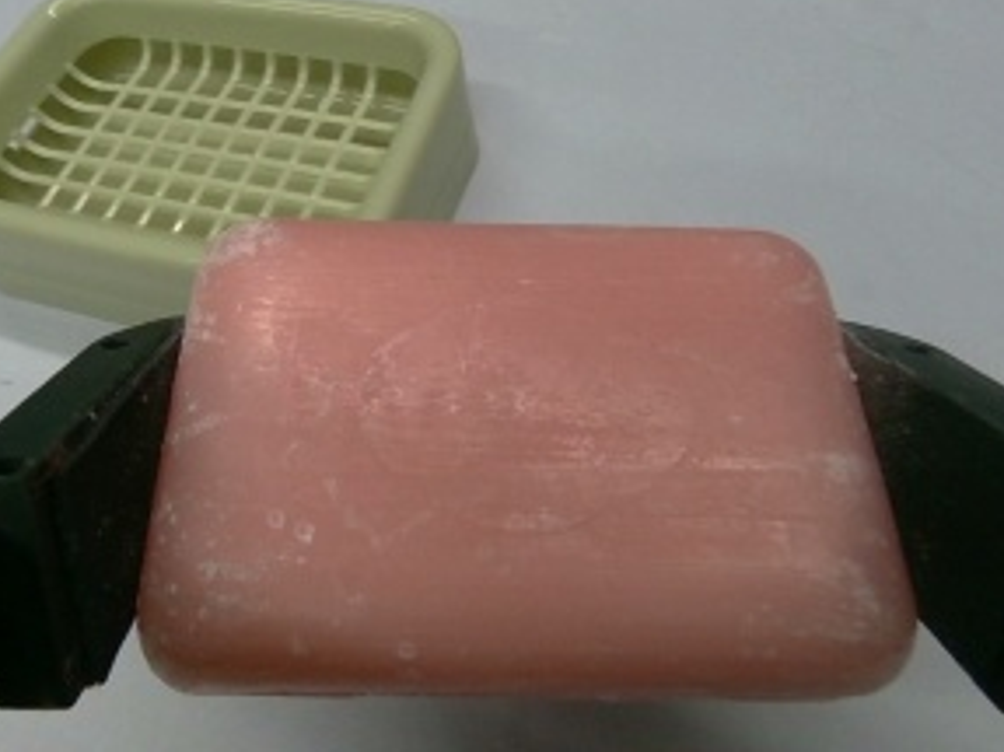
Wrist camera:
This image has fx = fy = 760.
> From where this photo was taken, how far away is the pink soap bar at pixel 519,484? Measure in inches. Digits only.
2.9
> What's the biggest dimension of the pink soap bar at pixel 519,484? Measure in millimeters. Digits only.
71
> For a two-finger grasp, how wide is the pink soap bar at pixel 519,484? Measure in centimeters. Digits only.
4.8
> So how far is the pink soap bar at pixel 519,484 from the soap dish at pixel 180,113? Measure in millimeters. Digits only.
163
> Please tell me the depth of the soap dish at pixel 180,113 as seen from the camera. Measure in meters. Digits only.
0.198
